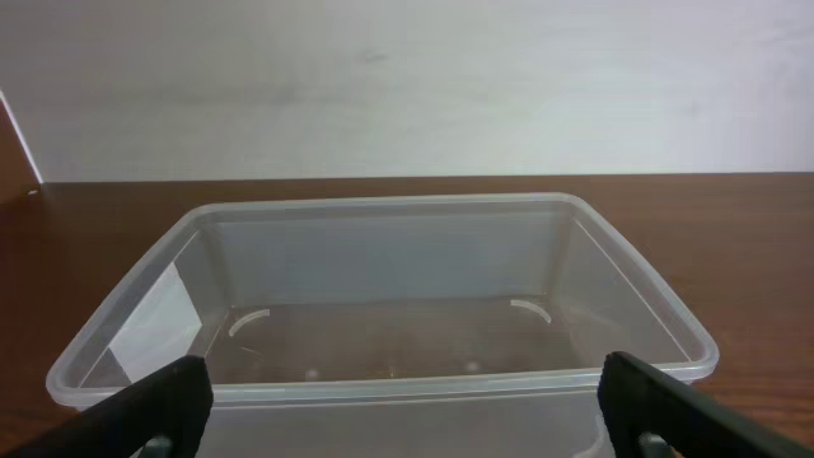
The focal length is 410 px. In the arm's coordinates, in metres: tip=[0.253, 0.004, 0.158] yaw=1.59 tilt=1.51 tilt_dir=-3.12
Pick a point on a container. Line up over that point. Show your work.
Container: at (405, 323)
Where the gripper would land: below the picture
Gap right in the picture ≈ -0.004 m
Gap up in the picture ≈ 0.199 m
Picture right, in the arm's axes = (cos(yaw), sin(yaw)) = (cos(1.59), sin(1.59)) = (-0.019, 1.000)
Picture up, in the arm's axes = (-sin(yaw), cos(yaw)) = (-1.000, -0.019)
Move = gap right · picture right + gap up · picture up = -0.004 · (-0.019, 1.000) + 0.199 · (-1.000, -0.019) = (-0.199, -0.008) m
Goal = tip + move = (0.253, 0.004) + (-0.199, -0.008) = (0.054, -0.004) m
Distance to move = √((-0.199)² + (-0.008)²) = 0.199 m
Lined up already (within 0.02 m)? 0.199 ≥ 0.02, so no
